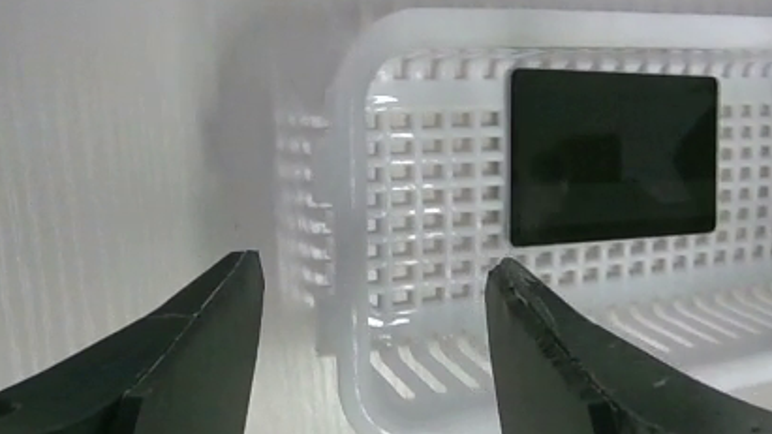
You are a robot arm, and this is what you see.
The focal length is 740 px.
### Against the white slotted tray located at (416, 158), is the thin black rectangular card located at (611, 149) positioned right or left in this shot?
right

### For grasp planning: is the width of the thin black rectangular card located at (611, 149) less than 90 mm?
Yes

